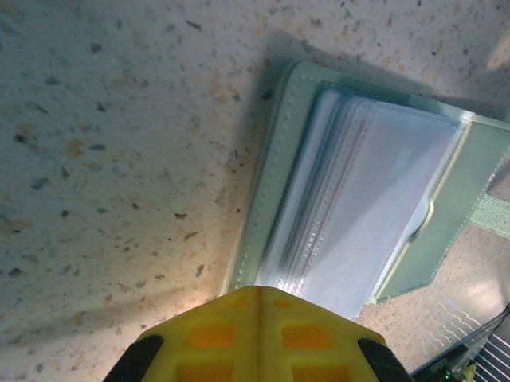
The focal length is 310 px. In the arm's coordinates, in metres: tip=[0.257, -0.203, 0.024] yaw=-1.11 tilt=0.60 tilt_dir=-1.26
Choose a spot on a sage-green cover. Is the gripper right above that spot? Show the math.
Sage-green cover: at (486, 146)
Going straight down, the gripper lands at: (237, 277)
Error right in the image ≈ 0.130 m
Error up in the image ≈ 0.018 m
Image right, in the arm's axes = (cos(yaw), sin(yaw)) = (cos(-1.11), sin(-1.11)) = (0.445, -0.896)
Image up, in the arm's axes = (-sin(yaw), cos(yaw)) = (0.896, 0.445)
Move = error right × image right + error up × image up = 0.130 × (0.445, -0.896) + 0.018 × (0.896, 0.445) = (0.074, -0.108) m
Goal = tip + move = (0.257, -0.203) + (0.074, -0.108) = (0.331, -0.311) m
Distance to move = √(0.074² + (-0.108)²) = 0.131 m
Lined up (within 0.02 m)? 0.131 ≥ 0.02, so no
